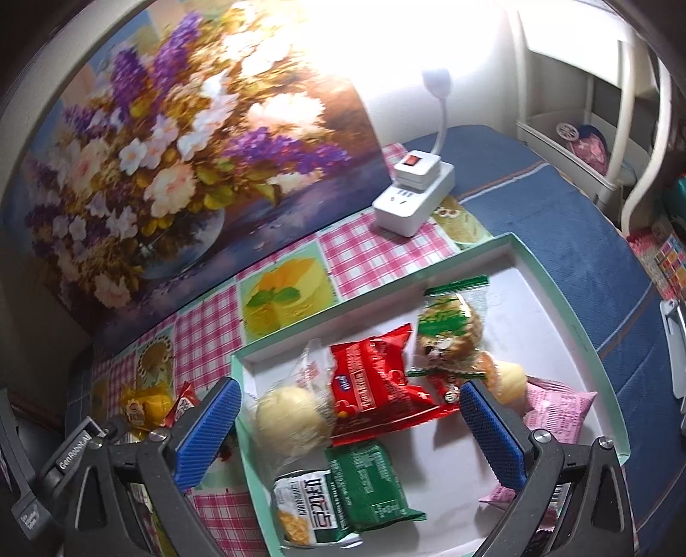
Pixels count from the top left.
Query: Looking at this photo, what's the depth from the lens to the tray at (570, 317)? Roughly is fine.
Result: Approximately 6 inches.
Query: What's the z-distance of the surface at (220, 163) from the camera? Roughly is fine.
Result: Approximately 9 inches.
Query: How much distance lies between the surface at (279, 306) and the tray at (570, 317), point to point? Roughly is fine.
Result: Approximately 11 inches.
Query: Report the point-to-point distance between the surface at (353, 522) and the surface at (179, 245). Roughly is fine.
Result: Approximately 14 inches.
